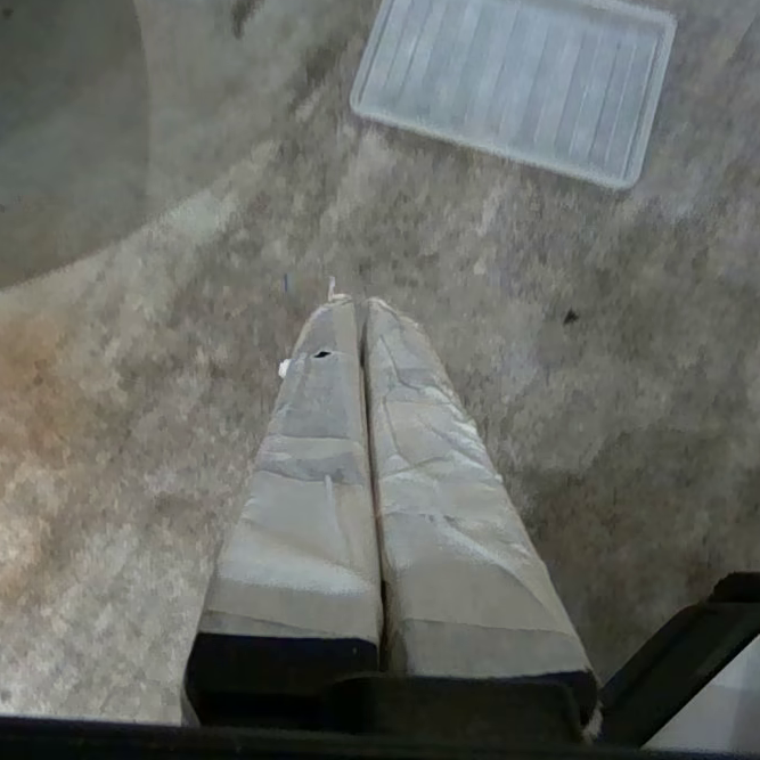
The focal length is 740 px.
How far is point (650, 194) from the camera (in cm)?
66.0
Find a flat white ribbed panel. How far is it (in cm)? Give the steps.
Pixel: (513, 67)
Edges: (372, 28), (657, 105)
Apparent size = √((657 − 372)² + (105 − 28)²) = 295 px
Real size ≈ 27.4 cm
Distance from the camera = focal length × real size ÷ apparent size = 740 × 27.4 ÷ 295 = 68.7 cm
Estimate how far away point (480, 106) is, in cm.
68.1
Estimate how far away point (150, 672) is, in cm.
59.9
